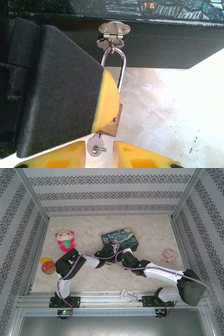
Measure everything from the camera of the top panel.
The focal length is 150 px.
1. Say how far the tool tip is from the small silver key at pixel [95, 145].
roughly 1.7 cm
